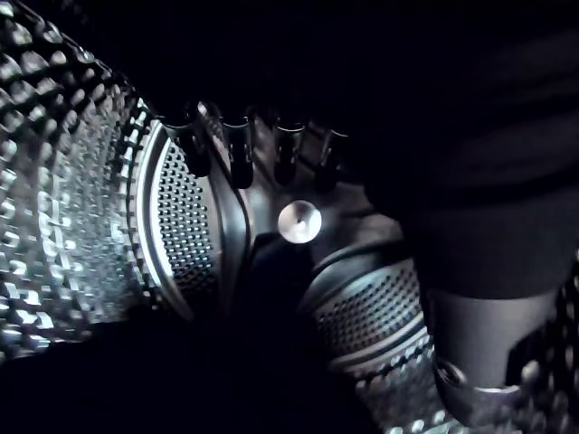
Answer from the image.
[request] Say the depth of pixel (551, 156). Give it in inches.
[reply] 1.8 in.
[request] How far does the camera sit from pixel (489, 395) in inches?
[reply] 3.2 in.
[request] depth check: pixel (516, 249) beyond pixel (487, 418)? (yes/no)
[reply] No.
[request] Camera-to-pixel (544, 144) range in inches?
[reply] 1.7 in.
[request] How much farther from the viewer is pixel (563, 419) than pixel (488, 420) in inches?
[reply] 0.8 in.
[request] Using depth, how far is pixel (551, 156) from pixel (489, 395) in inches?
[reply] 2.9 in.
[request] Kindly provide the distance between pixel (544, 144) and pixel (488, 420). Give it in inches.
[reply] 3.5 in.
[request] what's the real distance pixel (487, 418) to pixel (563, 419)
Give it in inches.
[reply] 2.2 in.
